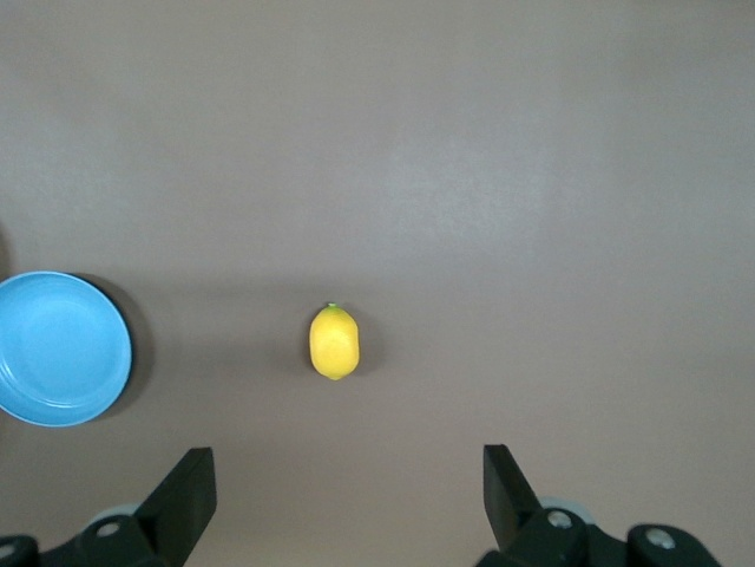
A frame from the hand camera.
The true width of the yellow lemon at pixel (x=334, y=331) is 6 centimeters.
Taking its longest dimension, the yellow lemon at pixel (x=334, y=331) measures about 9 centimeters.
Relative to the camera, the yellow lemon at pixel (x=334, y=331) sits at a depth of 53 centimeters.
